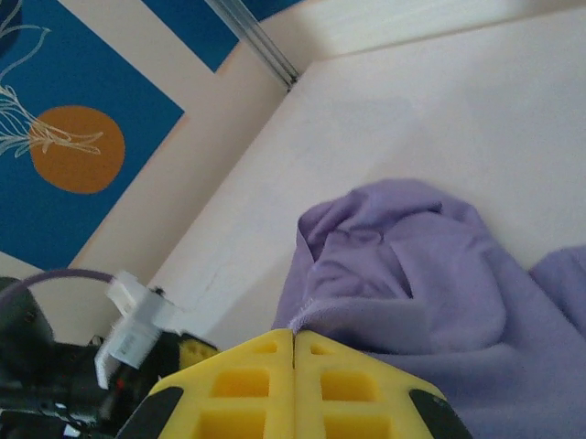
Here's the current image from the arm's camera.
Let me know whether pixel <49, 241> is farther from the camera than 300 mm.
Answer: Yes
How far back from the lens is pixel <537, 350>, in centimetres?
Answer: 22.4 cm or so.
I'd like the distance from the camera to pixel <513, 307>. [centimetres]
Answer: It's about 24.5 cm away.
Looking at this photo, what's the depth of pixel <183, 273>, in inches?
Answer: Estimated at 25.4 in.
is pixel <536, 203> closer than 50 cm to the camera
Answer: Yes
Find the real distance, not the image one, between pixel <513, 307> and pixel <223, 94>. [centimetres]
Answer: Somewhere around 71.5 cm.
